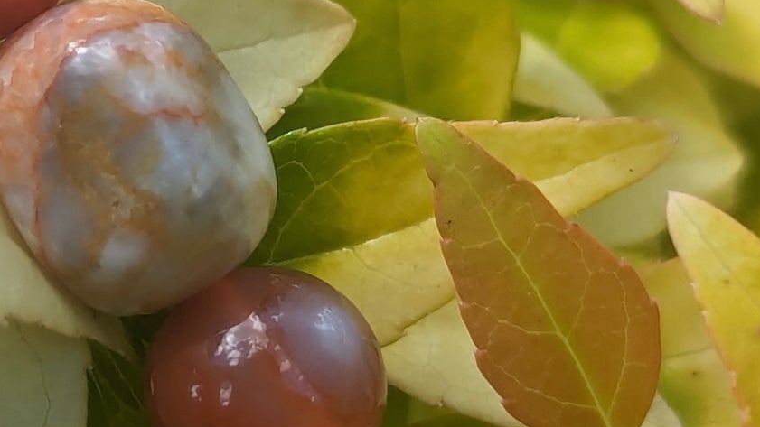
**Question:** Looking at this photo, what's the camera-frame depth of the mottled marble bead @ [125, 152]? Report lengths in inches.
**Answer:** That's 3.0 in.

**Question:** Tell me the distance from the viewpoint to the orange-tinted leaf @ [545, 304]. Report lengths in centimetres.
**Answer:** About 7.6 cm.

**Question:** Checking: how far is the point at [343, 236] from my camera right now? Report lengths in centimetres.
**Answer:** The camera is 8.2 cm from the point at [343, 236].

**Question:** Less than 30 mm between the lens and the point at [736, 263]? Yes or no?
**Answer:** No.

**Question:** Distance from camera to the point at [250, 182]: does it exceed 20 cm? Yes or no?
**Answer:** No.

